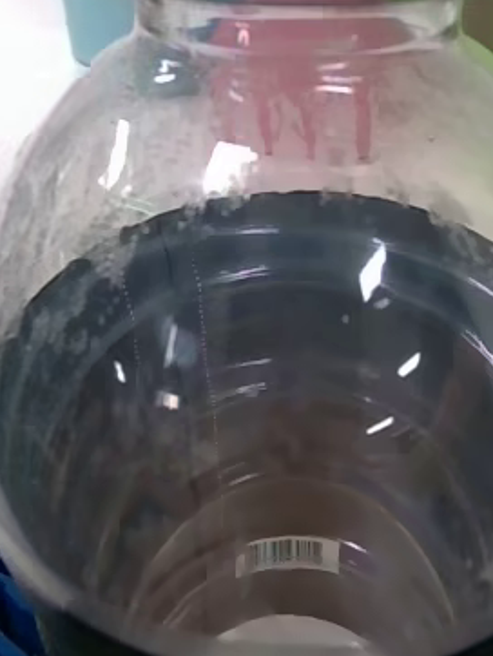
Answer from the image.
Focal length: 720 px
Judging by depth only, is the spot at [28, 129] nearer to the viewer than the spot at [29, 2]?
Yep.
How far back from the lens is the spot at [104, 20]? A rough figure will do. Spell it out.
Fifty centimetres.
What's the camera depth reading for the spot at [115, 37]? A rough figure will do. Spell it out.
Fifty centimetres.
